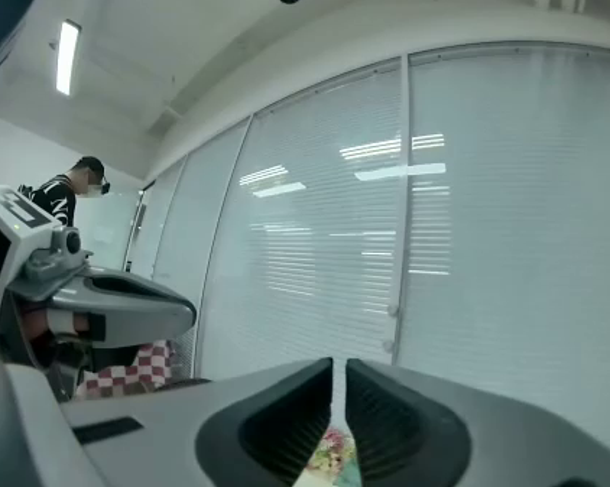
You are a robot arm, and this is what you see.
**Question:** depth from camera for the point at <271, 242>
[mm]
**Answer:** 967 millimeters.

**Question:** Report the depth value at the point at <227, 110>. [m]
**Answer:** 1.718 meters.

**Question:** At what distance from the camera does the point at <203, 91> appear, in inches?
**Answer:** 93.8 inches.

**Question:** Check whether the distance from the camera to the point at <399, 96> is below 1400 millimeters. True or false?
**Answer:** True.

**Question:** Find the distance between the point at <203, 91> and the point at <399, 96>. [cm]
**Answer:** 266.3 centimeters.

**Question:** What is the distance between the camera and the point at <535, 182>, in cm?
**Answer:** 41.3 centimeters.

